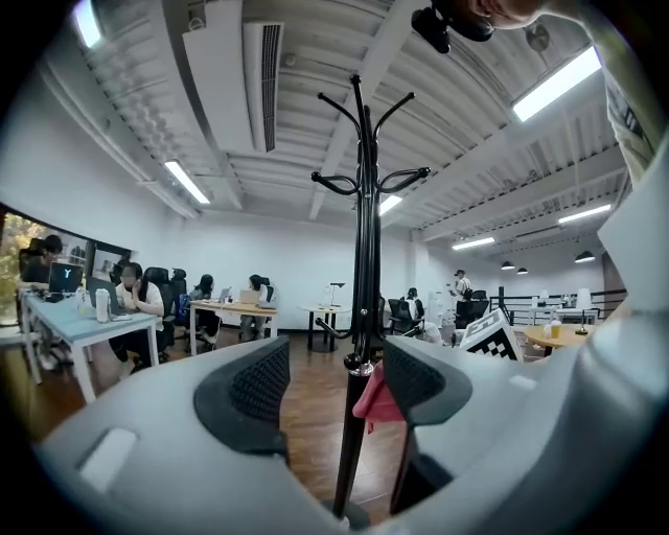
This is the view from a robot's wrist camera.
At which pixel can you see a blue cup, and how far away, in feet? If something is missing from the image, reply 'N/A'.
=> N/A
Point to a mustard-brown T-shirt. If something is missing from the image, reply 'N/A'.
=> N/A
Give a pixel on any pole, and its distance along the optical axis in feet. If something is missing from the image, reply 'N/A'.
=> <362, 312>, 0.9 ft
